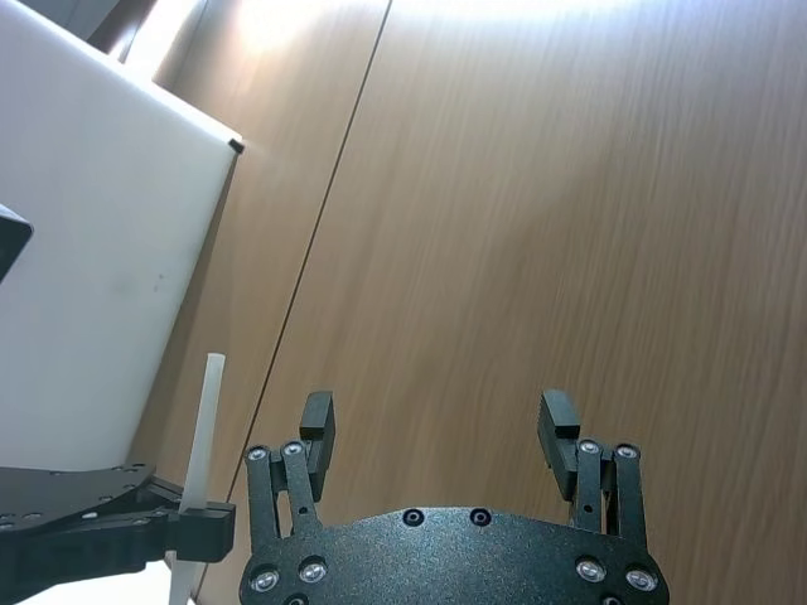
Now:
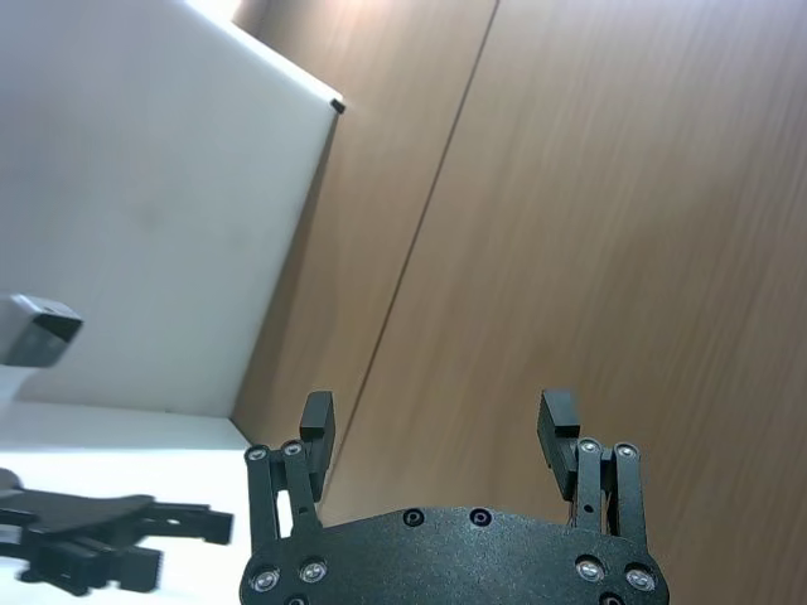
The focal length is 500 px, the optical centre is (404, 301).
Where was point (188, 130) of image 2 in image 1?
[64, 163]
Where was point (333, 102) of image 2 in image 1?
[232, 143]
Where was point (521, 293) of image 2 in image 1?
[404, 305]
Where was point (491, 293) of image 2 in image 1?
[375, 309]
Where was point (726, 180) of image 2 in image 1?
[587, 167]
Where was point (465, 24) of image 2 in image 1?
[353, 57]
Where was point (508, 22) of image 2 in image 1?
[390, 50]
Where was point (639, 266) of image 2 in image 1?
[514, 261]
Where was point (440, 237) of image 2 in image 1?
[328, 260]
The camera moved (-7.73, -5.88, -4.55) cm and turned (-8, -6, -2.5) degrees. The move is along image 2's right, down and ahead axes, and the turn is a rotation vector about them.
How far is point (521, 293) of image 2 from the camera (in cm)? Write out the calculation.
Same point in image 1: (404, 305)
Lens distortion: small
Corrected for the turn = (404, 305) rotated by (8, 6, 2.5) degrees = (458, 236)
Parallax in x = 458 - 521 = -63 px
Pixels from centre = 458 - 404 = 54 px
Depth = (focal length * move right - pixels from centre * move ahead) / parallax = (500 * (-7.73) - 54 * (-4.55)) / (-63) = (-3865 - (-245.7)) / (-63) = -3619.3 / (-63) = 57.4 cm
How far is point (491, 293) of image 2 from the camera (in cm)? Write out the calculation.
Same point in image 1: (375, 309)
Lens distortion: small
Corrected for the turn = (375, 309) rotated by (8, 6, 2.5) degrees = (429, 239)
Parallax in x = 429 - 491 = -62 px
Pixels from centre = 429 - 404 = 25 px
Depth = (focal length * move right - pixels from centre * move ahead) / parallax = (500 * (-7.73) - 25 * (-4.55)) / (-62) = (-3865 - (-113.75)) / (-62) = -3751.25 / (-62) = 60.5 cm
